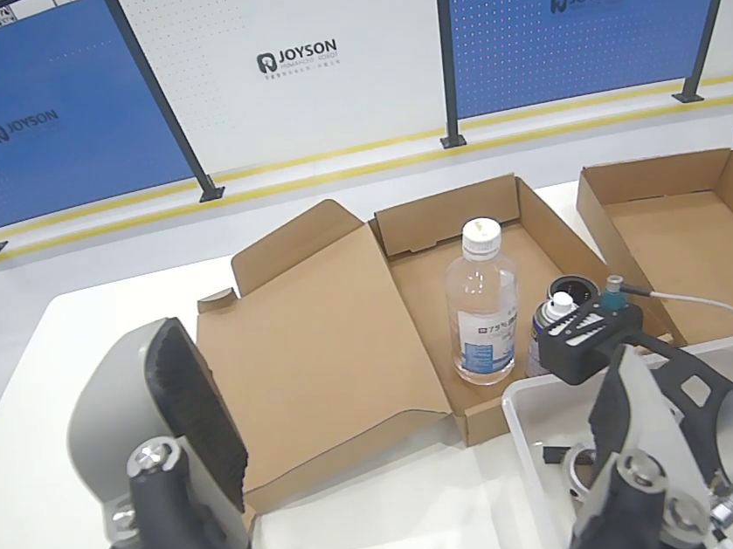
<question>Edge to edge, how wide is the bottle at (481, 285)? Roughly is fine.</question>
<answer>6 centimeters.</answer>
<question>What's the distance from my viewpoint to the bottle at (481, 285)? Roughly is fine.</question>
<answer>35 centimeters.</answer>
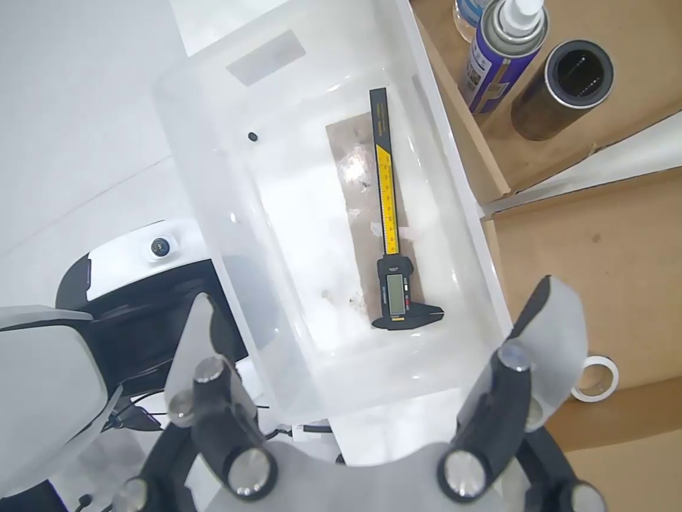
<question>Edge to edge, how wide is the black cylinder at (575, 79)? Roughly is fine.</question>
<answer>5 centimeters.</answer>
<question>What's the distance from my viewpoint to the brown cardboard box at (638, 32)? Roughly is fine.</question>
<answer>23 centimeters.</answer>
